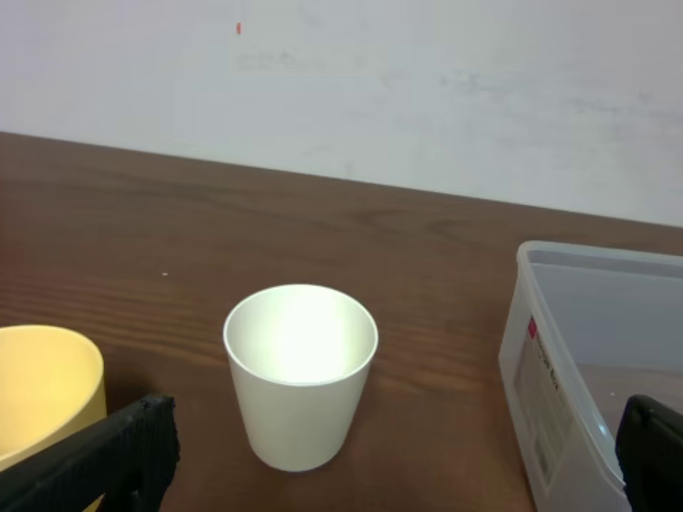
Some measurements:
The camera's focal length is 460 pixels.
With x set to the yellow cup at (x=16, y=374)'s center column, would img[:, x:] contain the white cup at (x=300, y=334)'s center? yes
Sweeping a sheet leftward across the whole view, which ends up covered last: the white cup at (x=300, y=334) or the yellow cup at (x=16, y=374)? the yellow cup
